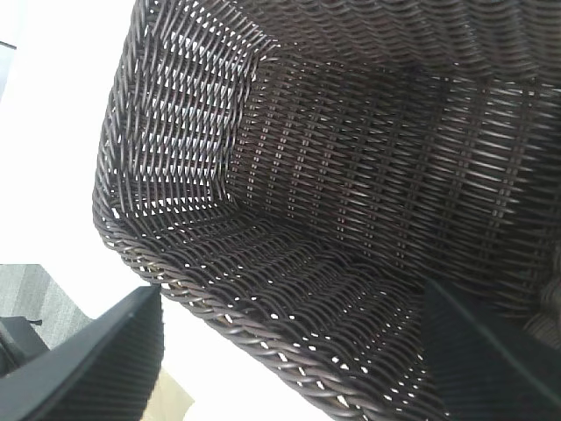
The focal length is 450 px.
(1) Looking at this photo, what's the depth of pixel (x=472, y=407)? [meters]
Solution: 0.094 meters
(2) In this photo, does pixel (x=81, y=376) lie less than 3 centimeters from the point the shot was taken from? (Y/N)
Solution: N
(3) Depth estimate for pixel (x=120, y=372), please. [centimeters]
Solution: 9.5 centimeters
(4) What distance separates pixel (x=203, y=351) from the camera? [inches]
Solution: 13.3 inches
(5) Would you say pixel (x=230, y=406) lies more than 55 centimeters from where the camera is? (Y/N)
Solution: N
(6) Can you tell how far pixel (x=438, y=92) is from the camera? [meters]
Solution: 0.270 meters
